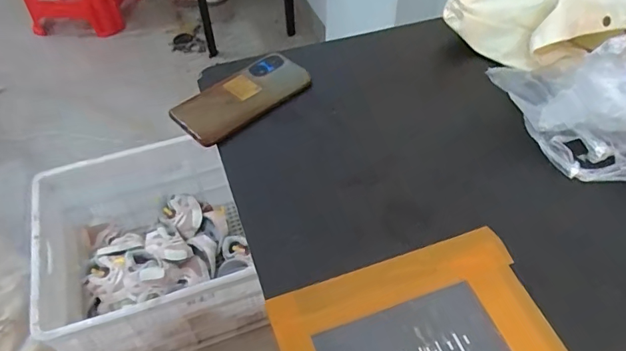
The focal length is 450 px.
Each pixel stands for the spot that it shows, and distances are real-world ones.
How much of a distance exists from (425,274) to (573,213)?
0.720 ft

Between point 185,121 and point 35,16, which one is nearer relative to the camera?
point 185,121

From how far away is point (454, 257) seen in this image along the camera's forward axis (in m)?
0.41

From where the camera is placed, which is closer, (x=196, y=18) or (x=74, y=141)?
(x=74, y=141)

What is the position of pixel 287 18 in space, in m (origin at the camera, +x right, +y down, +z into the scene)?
(-0.109, -0.672, 1.935)

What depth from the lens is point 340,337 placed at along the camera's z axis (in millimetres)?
362

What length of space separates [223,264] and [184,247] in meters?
0.11

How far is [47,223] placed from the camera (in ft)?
3.68

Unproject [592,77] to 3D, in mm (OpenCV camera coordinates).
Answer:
(262, -92, 425)

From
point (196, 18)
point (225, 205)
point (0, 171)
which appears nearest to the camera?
point (225, 205)

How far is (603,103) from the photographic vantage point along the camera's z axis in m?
0.43

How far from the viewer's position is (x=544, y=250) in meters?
0.51

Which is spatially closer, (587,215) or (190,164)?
(587,215)

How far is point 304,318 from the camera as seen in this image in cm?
37.4

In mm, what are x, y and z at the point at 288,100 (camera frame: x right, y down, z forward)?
(-30, -92, 554)

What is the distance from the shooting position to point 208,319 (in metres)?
1.02

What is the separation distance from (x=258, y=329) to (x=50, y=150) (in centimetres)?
99.3

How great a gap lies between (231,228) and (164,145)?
0.29 metres

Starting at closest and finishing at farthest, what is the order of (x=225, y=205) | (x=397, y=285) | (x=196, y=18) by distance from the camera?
(x=397, y=285) < (x=225, y=205) < (x=196, y=18)

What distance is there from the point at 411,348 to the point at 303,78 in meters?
0.34

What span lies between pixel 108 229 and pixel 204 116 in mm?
784

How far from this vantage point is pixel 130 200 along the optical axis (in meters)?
1.18

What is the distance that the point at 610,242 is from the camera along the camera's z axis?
49.9 centimetres
